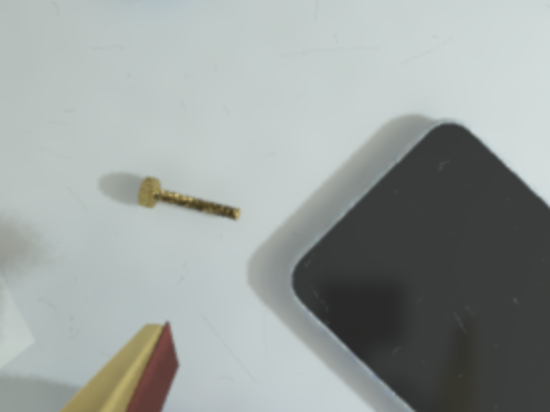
distance camera to the bolt at (199,205): 184 mm.
spatial distance the bolt at (199,205) to point (342,91): 57 mm.
the phone at (497,334) depth (from camera): 164 mm.
point (205,205) distance from viewpoint: 184 mm.
